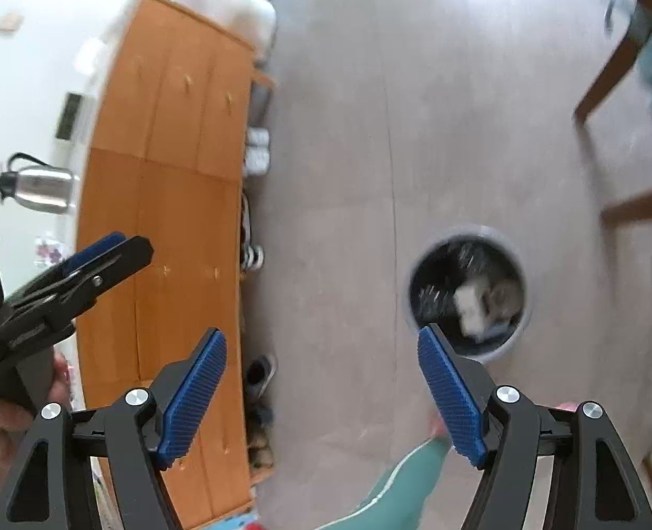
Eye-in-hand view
Q: Does the point at (283,443) sit beyond the 40 cm mark from the camera?
A: yes
Q: depth from camera for the point at (469,403)
A: 7.8 cm
Q: how far is the point at (298,375) from the point at (359,258) in real life
A: 43.7 cm
Q: In the actual world, the point at (283,443) is how far from the point at (180,80)?
A: 125.4 cm
